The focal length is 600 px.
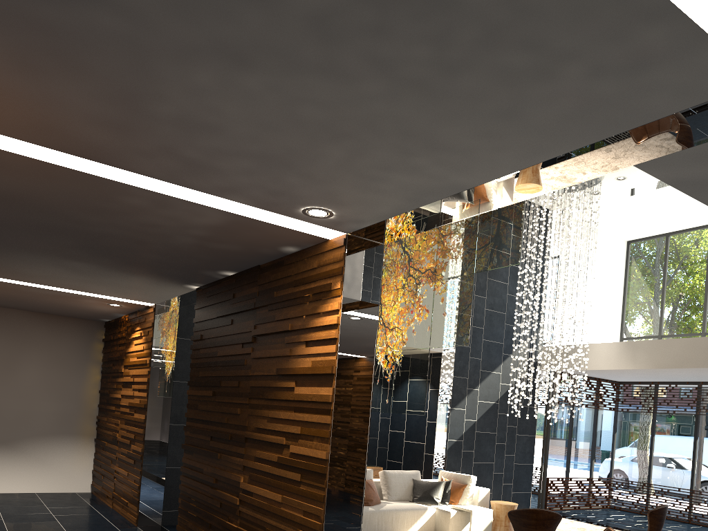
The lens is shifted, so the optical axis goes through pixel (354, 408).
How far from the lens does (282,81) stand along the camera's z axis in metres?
2.16

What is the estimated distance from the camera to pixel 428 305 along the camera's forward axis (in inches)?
199

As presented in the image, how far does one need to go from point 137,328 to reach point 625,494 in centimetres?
1045

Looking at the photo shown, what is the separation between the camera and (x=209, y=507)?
5.51 meters

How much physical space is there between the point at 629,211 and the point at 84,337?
33.5 feet

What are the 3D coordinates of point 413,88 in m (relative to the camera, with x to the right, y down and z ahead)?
(0.21, -1.15, 2.13)

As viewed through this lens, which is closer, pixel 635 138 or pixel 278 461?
pixel 635 138

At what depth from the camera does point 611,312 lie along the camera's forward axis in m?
13.0

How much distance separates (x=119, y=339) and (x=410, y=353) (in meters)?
5.45

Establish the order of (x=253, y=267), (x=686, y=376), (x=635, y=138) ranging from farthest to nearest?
(x=686, y=376) → (x=253, y=267) → (x=635, y=138)

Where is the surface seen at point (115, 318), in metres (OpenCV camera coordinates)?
(-3.67, -1.39, 9.19)

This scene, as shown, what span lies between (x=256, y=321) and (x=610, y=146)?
313 centimetres

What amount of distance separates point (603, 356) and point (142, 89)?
10.2m

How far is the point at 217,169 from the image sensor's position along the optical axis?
3018 mm

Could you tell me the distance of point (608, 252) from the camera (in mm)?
12854

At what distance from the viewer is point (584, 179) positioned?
278 cm

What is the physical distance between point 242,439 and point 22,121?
2863 mm

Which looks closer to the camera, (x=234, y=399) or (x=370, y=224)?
(x=370, y=224)

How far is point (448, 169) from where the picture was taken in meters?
2.80

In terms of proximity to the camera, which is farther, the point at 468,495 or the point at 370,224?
the point at 468,495

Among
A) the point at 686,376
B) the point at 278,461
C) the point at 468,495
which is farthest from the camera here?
the point at 686,376

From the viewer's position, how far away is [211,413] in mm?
5652

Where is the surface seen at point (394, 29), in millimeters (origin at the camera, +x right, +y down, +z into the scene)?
(123, -1156, 1816)
